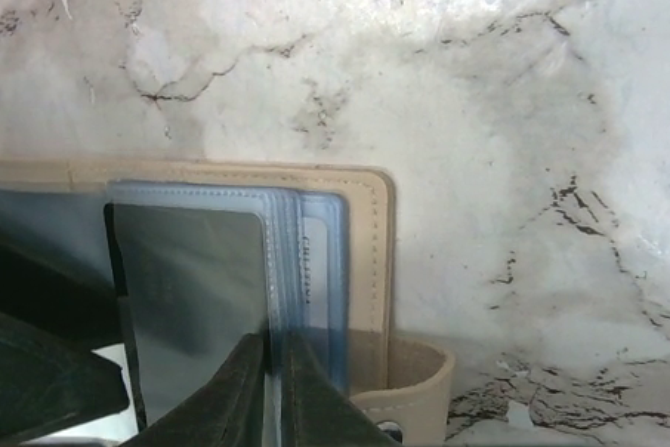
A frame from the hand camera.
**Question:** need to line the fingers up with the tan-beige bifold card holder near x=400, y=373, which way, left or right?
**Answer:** Relative to the end effector, the tan-beige bifold card holder near x=400, y=373 falls on the right.

